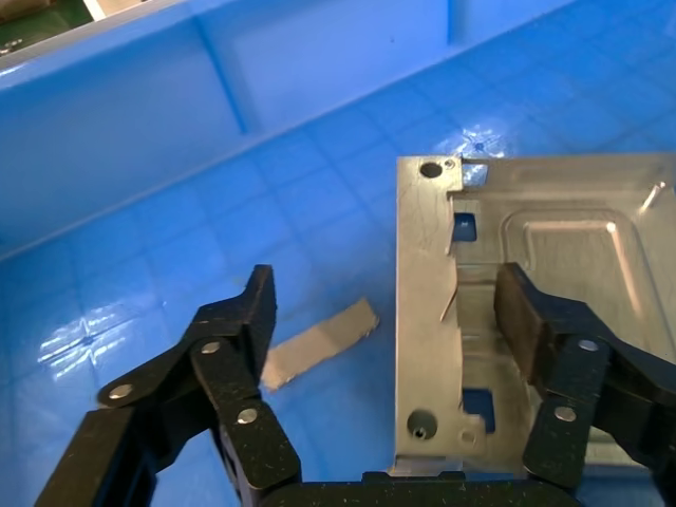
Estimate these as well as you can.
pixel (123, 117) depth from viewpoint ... 22 cm
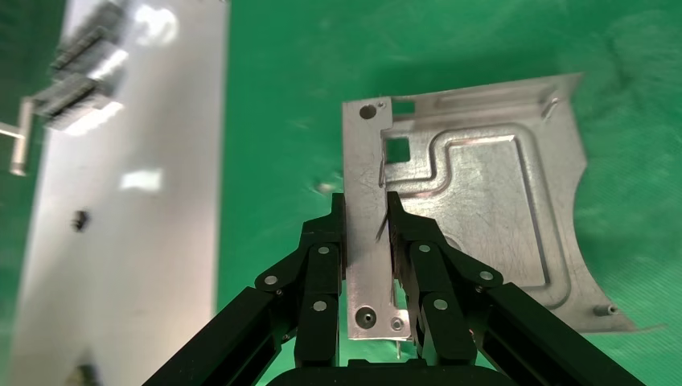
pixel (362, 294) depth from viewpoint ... 15 cm
